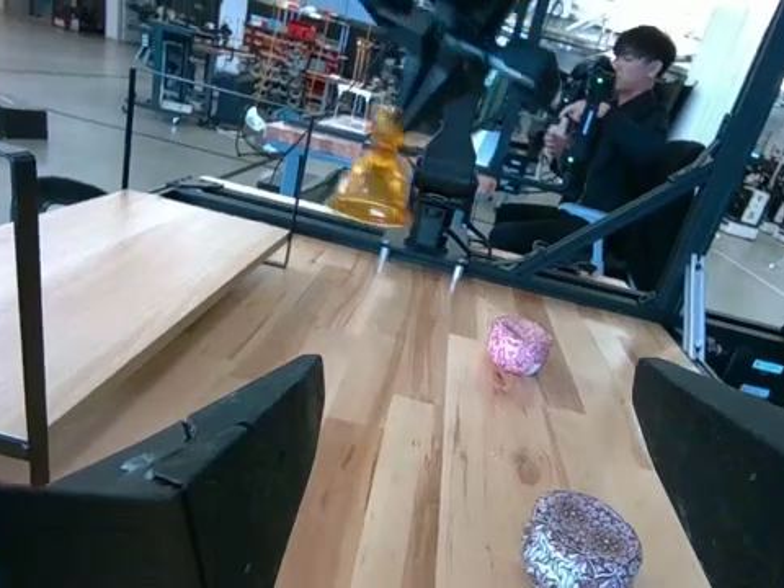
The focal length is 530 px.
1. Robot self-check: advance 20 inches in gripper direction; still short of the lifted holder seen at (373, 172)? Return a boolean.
False
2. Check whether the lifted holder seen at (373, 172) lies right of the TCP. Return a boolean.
False
